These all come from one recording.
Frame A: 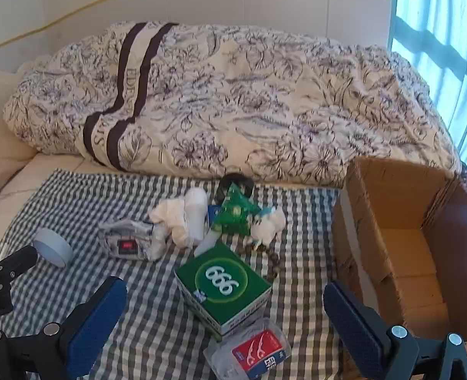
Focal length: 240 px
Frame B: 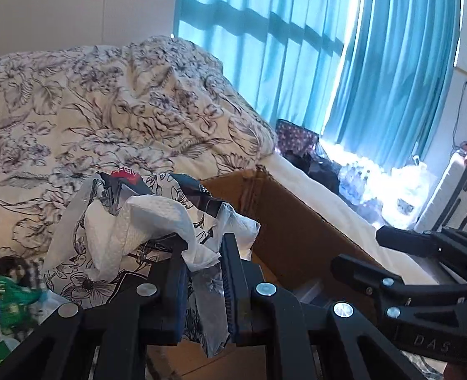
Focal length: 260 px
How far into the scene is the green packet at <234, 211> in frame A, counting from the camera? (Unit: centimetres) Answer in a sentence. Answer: Judging by eye, the green packet at <234, 211> in frame A is 37.8 cm from the camera.
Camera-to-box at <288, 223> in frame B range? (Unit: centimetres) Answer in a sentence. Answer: The box at <288, 223> in frame B lies at roughly 34.4 cm from the camera.
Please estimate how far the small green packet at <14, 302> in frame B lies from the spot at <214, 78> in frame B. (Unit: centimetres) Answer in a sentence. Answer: As the crow flies, the small green packet at <14, 302> in frame B to the spot at <214, 78> in frame B is 71.5 cm.
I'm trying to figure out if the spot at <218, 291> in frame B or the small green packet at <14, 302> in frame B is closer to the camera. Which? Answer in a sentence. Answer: Between the spot at <218, 291> in frame B and the small green packet at <14, 302> in frame B, the one closer to the camera is the spot at <218, 291> in frame B.
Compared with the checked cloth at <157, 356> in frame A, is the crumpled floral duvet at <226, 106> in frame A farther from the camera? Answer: yes
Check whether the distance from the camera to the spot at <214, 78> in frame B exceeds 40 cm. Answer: yes
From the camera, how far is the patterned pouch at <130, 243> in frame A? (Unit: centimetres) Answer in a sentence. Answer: Relative to the camera, the patterned pouch at <130, 243> in frame A sits at a depth of 35.9 cm.
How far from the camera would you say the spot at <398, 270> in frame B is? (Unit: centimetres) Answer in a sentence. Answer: Looking through the camera, the spot at <398, 270> in frame B is about 42.7 cm away.
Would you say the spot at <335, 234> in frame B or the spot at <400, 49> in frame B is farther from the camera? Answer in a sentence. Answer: For the spot at <335, 234> in frame B versus the spot at <400, 49> in frame B, the deeper object is the spot at <400, 49> in frame B.
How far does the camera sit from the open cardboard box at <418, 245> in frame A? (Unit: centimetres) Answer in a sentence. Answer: Measured from the camera, the open cardboard box at <418, 245> in frame A is 34.2 cm away.
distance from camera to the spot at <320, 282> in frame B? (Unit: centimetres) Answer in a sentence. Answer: The scene depth at the spot at <320, 282> in frame B is 31.7 cm.
